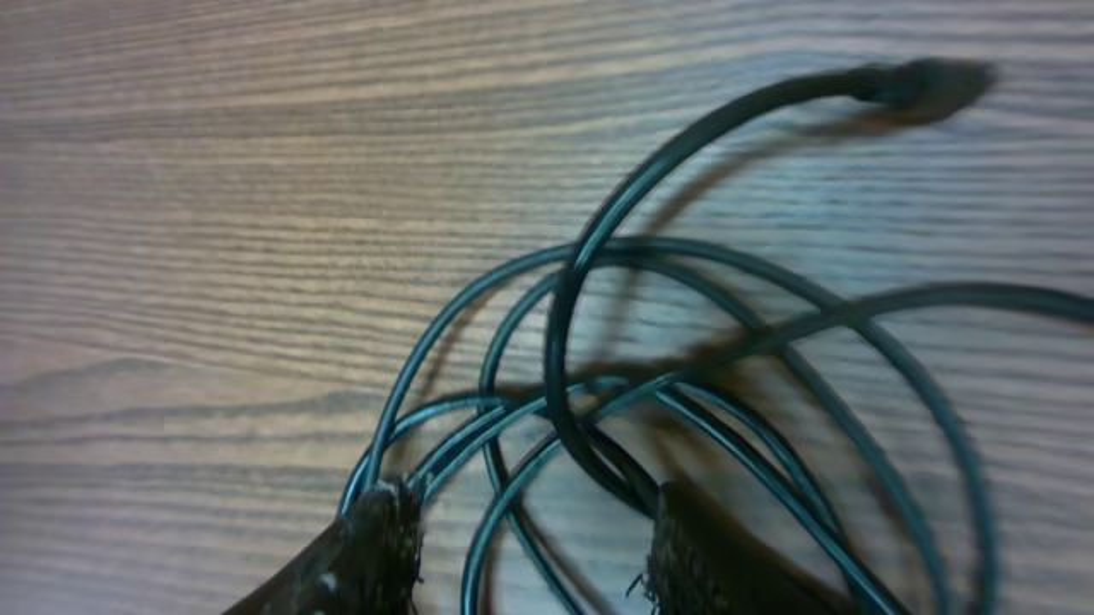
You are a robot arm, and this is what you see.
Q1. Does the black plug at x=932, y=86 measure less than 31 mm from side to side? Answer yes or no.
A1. Yes.

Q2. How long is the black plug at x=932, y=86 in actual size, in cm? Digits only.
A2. 2.7

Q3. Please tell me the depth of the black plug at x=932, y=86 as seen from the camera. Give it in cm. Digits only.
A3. 13.1

